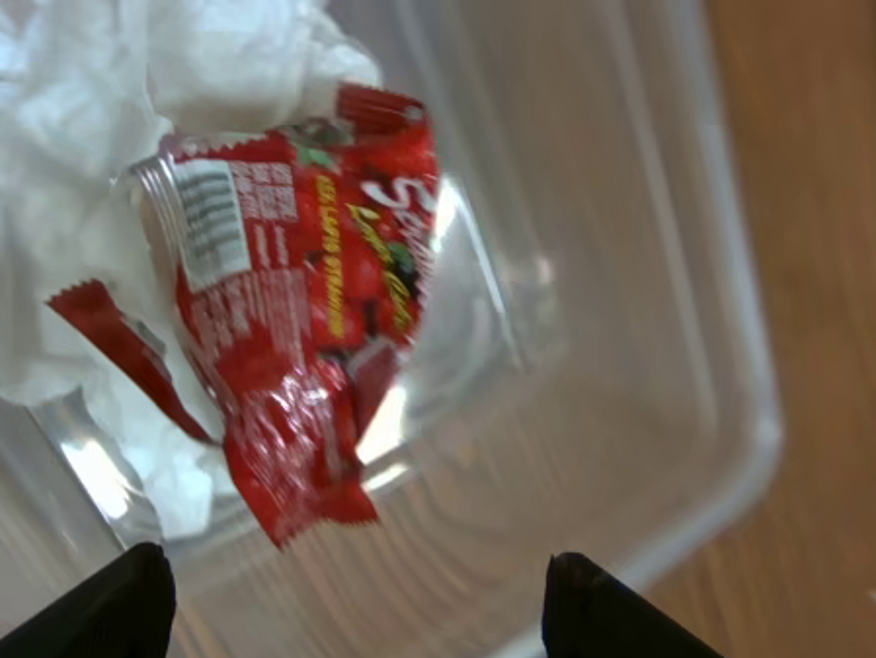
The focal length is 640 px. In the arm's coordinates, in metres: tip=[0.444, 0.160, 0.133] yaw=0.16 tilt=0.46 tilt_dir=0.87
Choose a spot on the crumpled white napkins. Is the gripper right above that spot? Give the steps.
Crumpled white napkins: at (30, 217)
Going straight down, the gripper lands at: (243, 420)
Error right in the image ~ -0.053 m
Error up in the image ~ 0.056 m
Image right, in the arm's axes = (cos(yaw), sin(yaw)) = (cos(0.16), sin(0.16)) = (0.987, 0.159)
Image up, in the arm's axes = (-sin(yaw), cos(yaw)) = (-0.159, 0.987)
Move = error right * image right + error up * image up = -0.053 * (0.987, 0.159) + 0.056 * (-0.159, 0.987) = (-0.061, 0.047) m
Target = tip + move = (0.444, 0.160) + (-0.061, 0.047) = (0.383, 0.207) m
Length of the move = sqrt((-0.061)**2 + 0.047**2) = 0.077 m
Lined up (within 0.02 m)? 0.077 >= 0.02, so no
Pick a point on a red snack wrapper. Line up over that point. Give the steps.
Red snack wrapper: at (303, 332)
Going straight down, the gripper lands at: (243, 420)
Error right in the image ~ 0.017 m
Error up in the image ~ 0.025 m
Image right, in the arm's axes = (cos(yaw), sin(yaw)) = (cos(0.16), sin(0.16)) = (0.987, 0.159)
Image up, in the arm's axes = (-sin(yaw), cos(yaw)) = (-0.159, 0.987)
Move = error right * image right + error up * image up = 0.017 * (0.987, 0.159) + 0.025 * (-0.159, 0.987) = (0.013, 0.027) m
Target = tip + move = (0.444, 0.160) + (0.013, 0.027) = (0.457, 0.187) m
Length of the move = sqrt(0.013**2 + 0.027**2) = 0.030 m
Lined up before the move (within 0.02 m)? 0.030 >= 0.02, so no
